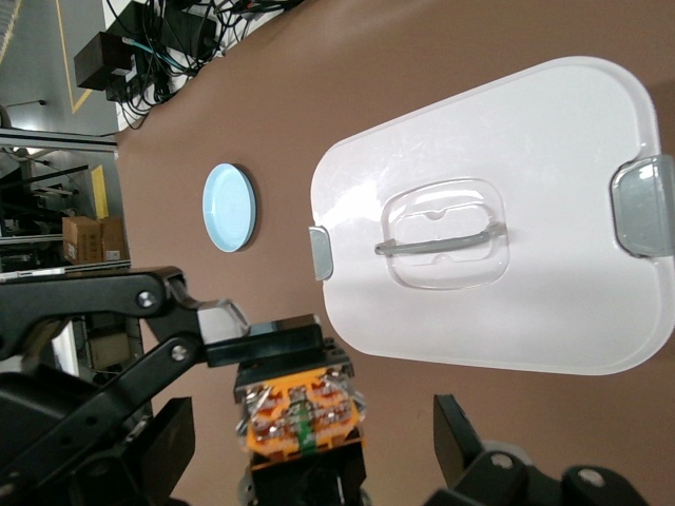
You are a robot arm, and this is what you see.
> The point at (x=8, y=333): less than 6.7 centimeters from camera?
no
> Which is nearer to the camera, would you say: the point at (x=559, y=25) or the point at (x=630, y=106)? Reply in plain English.
It's the point at (x=630, y=106).
> Find the distance between the point at (x=265, y=252) and the camera. Give it in centimetres. Reply in plain English.
I'd say 80.6 centimeters.
> please estimate depth for the point at (x=219, y=331)
Give it in centimetres. Reply in plain English.
14.0 centimeters.
> distance from camera to the point at (x=253, y=354), in centimetres? Reply in plain English.
That's 14.0 centimeters.
> How far back from the lens is the point at (x=44, y=431), in centimetres? Reply in plain English.
About 12.5 centimeters from the camera.
> Can you estimate how far the point at (x=44, y=431) is from the point at (x=8, y=333), in centimetres? Reply in plain English.
It's about 3.2 centimeters.
